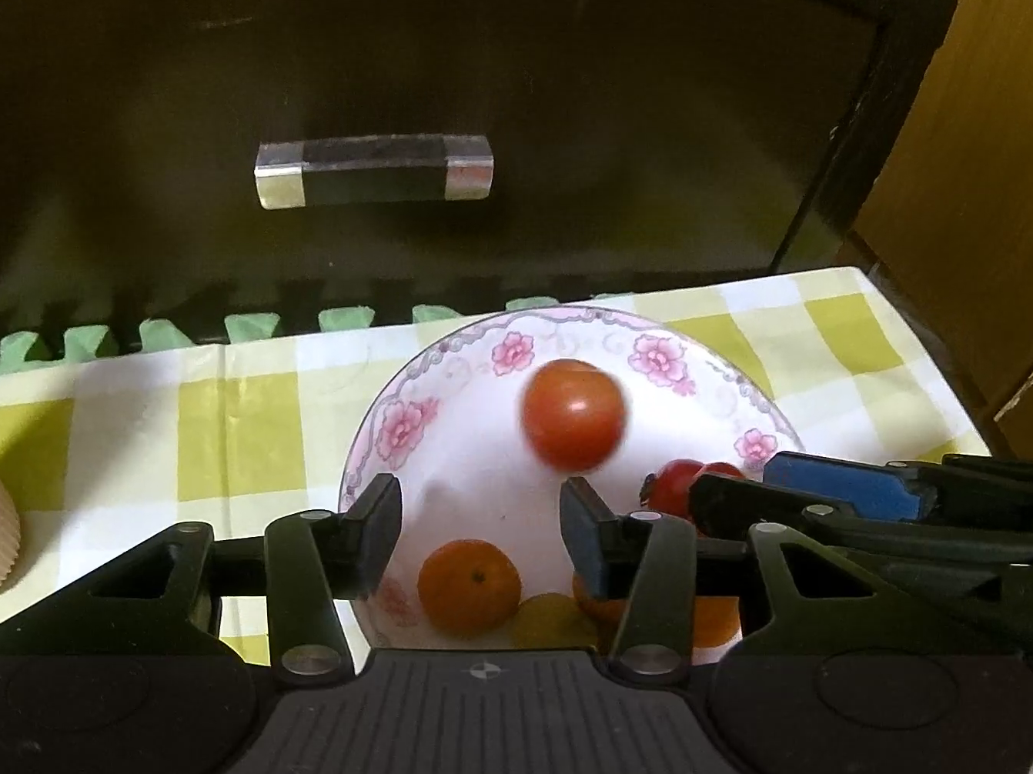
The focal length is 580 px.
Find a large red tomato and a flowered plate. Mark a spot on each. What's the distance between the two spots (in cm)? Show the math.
Large red tomato: at (573, 408), depth ~ 21.9 cm
Flowered plate: at (445, 422), depth ~ 22.2 cm
Gap across the image ~ 4.9 cm
Depth gap = 22.2 - 21.9 = 0.3 cm
Distance = sqrt(gap across the image**2 + depth gap**2) = sqrt(4.9**2 + 0.3**2) = 4.9 cm
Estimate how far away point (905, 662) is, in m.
0.05
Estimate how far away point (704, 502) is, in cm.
16.0
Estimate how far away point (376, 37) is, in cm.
17.7
